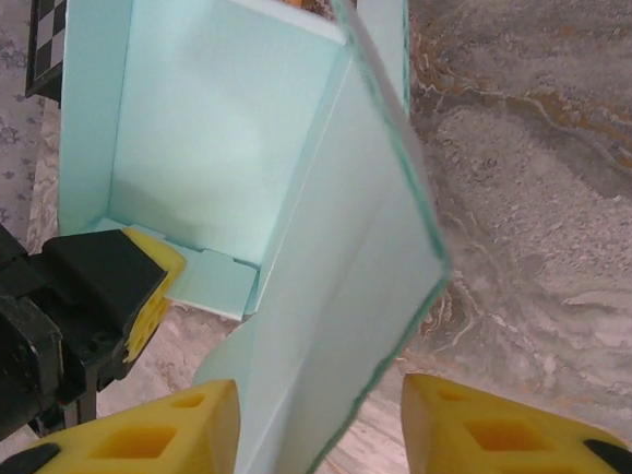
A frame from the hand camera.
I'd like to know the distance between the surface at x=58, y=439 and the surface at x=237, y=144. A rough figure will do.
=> 17 centimeters
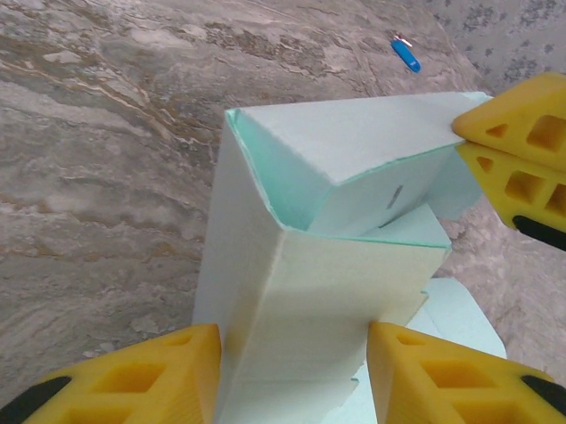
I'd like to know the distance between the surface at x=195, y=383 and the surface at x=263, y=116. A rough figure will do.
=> 7 centimeters
